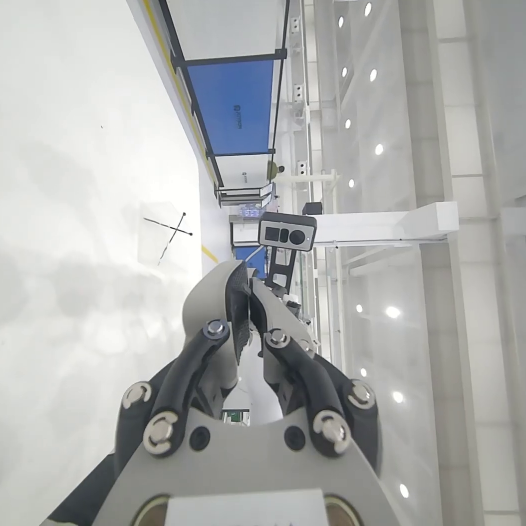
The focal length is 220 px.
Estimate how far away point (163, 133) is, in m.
0.42
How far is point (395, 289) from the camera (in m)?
3.72
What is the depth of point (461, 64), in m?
2.63
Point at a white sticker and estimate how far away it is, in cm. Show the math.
Pixel: (292, 507)
Edges: (167, 508), (324, 508)
Apparent span = 324 - 167 = 157 px
True span: about 3.8 cm
Depth = focal length * true span / apparent span = 220 * 3.8 / 157 = 5.3 cm
